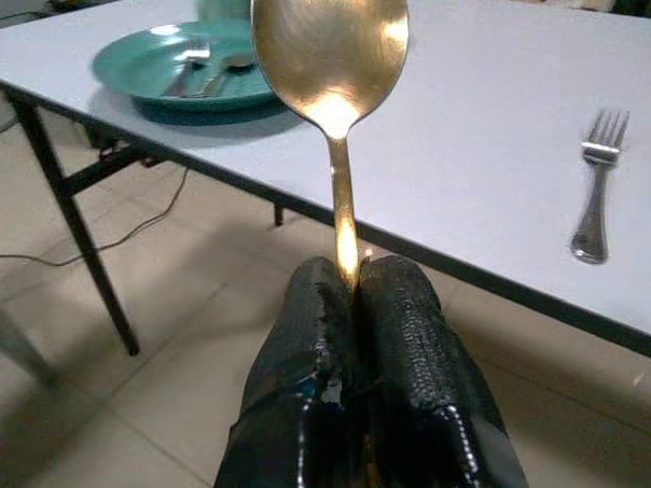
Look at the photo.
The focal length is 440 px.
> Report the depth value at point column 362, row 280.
The camera is 4 inches from point column 362, row 280.
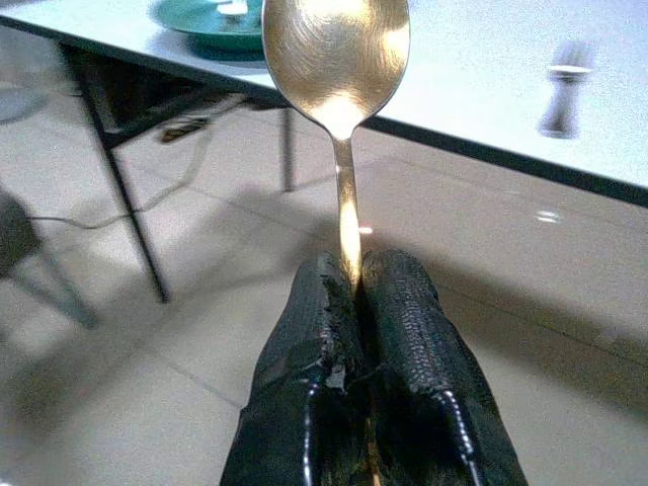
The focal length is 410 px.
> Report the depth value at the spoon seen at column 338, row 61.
The camera is 5 inches from the spoon seen at column 338, row 61.
